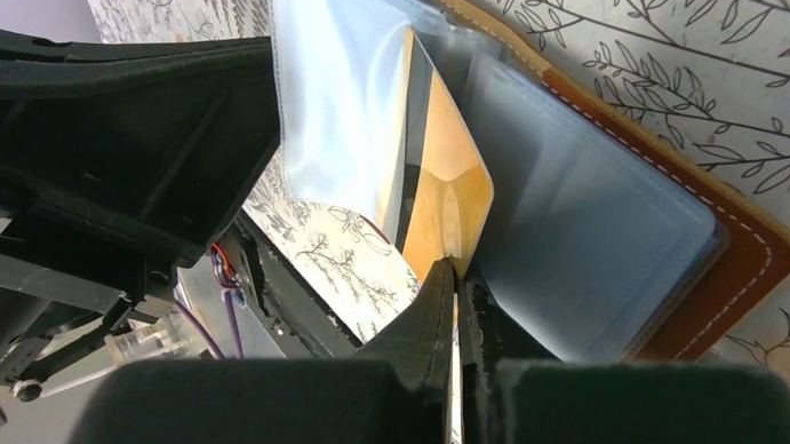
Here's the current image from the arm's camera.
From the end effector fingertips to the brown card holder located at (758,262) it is 8.2 centimetres.
